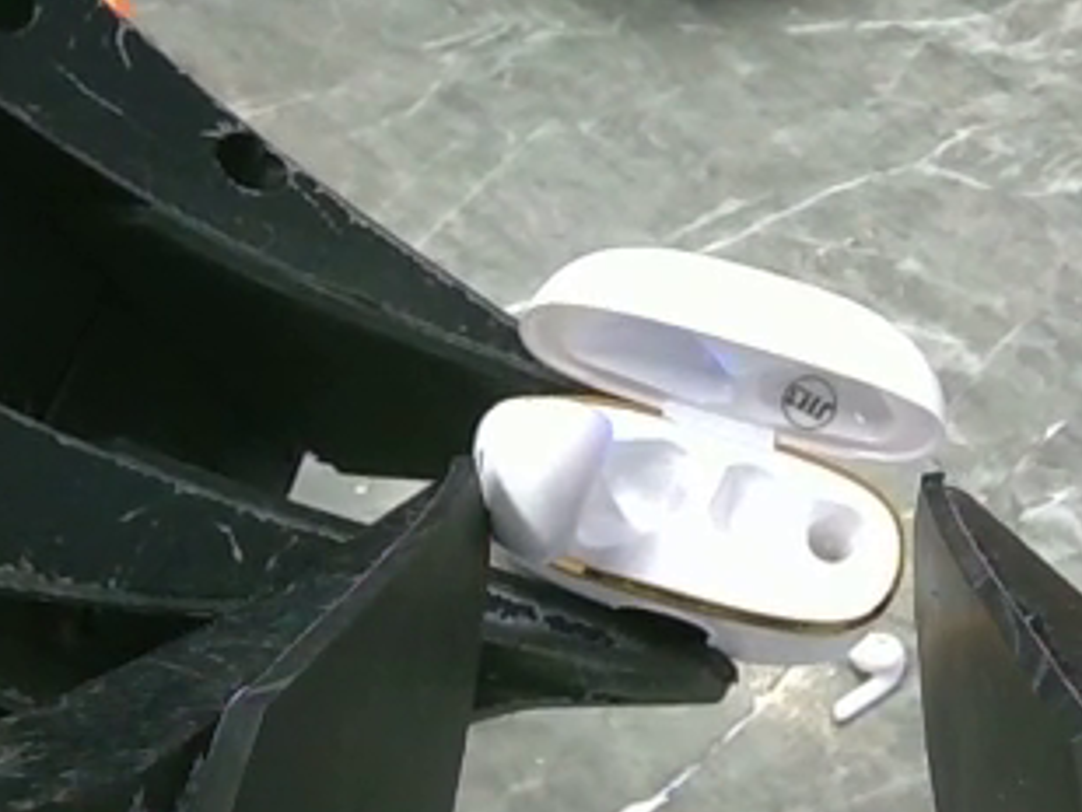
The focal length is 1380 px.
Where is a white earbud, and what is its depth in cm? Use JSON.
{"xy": [544, 449], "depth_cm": 16.3}
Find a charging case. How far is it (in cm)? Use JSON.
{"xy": [698, 502], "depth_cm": 16.7}
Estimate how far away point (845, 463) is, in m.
0.186
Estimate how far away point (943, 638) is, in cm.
12.5
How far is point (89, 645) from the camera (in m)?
0.166
